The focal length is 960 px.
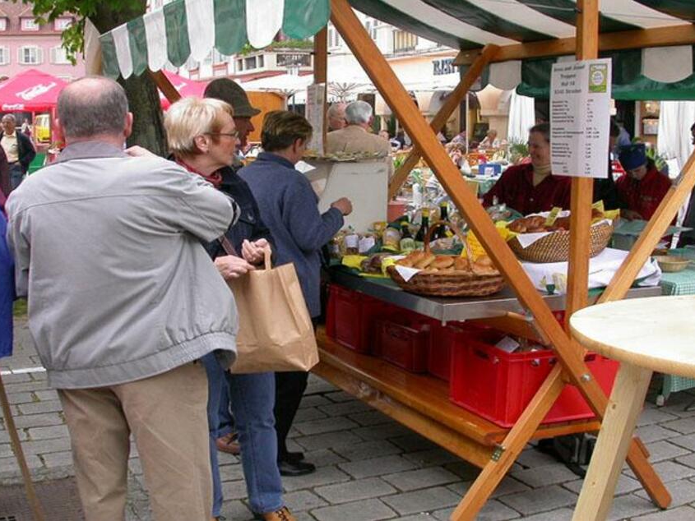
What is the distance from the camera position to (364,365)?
17.2 ft

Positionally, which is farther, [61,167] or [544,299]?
[544,299]

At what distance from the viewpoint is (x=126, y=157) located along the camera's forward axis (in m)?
2.86

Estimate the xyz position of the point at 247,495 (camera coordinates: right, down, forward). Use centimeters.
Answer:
(-46, 109, 446)

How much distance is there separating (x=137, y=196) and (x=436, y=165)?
1438 millimetres

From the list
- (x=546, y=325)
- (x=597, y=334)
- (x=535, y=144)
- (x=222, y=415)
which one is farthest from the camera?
(x=535, y=144)

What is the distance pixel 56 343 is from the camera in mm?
2849

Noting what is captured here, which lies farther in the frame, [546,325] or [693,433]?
[693,433]

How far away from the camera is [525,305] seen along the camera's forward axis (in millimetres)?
4066

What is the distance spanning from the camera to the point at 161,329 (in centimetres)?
283

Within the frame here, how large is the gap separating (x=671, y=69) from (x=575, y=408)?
8.74 feet

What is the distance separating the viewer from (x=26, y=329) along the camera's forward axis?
8.34 m

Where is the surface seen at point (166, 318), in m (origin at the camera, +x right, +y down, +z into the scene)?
(-0.53, 0.17, 2.84)

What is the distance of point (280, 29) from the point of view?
3368 millimetres

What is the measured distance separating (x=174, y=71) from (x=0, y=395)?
177 cm

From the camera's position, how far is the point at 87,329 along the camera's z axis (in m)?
2.81

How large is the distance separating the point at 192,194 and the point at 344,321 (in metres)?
2.92

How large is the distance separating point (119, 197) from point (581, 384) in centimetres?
230

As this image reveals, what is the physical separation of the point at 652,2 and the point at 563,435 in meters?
2.31

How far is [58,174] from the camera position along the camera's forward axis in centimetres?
281

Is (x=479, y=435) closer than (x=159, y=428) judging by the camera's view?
No

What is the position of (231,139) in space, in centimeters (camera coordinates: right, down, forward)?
(-43, -45, 360)

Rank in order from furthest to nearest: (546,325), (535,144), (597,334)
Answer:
(535,144) → (546,325) → (597,334)
